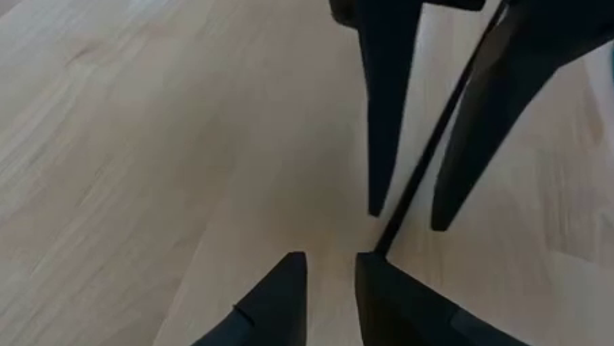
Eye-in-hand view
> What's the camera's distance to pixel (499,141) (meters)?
0.124 meters
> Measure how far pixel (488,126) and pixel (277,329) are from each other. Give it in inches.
3.4 inches
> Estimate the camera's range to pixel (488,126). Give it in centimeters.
12.3 centimeters
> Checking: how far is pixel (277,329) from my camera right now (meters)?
0.067 meters
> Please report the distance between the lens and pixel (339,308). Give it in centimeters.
14.2 centimeters
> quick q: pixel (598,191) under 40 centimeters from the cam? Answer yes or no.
yes
